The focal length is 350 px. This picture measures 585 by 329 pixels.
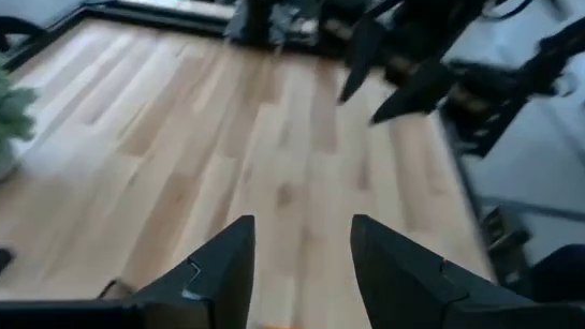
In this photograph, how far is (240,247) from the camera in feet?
0.267

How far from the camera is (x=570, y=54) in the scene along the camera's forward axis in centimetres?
70.5

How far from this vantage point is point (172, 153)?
0.473 metres

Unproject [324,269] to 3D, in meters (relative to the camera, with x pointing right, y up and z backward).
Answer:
(0.035, -0.115, -0.379)

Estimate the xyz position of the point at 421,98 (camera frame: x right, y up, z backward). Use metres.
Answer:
(0.115, 0.059, -0.316)

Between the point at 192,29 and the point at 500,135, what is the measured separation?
73.7 centimetres

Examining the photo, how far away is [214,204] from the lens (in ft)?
1.383

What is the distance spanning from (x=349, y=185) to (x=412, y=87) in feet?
0.654

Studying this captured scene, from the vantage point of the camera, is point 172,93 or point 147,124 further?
point 172,93

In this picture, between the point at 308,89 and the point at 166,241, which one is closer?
the point at 166,241

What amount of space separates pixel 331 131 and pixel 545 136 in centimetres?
251.3

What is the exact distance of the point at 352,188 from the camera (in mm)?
479

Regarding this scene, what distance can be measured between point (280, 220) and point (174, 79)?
345 millimetres

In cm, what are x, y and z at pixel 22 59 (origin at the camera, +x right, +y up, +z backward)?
(-45.9, 17.9, -57.0)

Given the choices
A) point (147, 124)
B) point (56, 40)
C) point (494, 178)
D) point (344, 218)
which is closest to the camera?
point (344, 218)

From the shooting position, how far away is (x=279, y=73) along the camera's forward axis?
2.215 feet

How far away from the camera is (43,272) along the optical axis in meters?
0.326

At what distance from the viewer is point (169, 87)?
58.8 centimetres

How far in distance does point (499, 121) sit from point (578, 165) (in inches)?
77.12

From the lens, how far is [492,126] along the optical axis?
81.8 centimetres

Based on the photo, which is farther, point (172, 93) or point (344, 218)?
point (172, 93)

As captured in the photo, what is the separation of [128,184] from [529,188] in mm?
2215

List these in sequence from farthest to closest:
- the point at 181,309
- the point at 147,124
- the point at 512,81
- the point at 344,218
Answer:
the point at 512,81 > the point at 147,124 > the point at 344,218 > the point at 181,309
